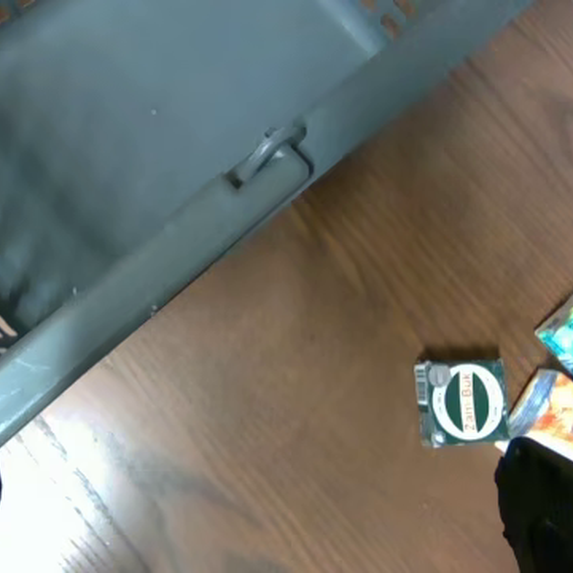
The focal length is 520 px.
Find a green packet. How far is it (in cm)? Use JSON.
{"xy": [460, 387], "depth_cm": 38.5}
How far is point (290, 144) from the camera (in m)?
0.182
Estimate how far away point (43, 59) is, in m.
0.409
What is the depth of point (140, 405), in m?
0.386
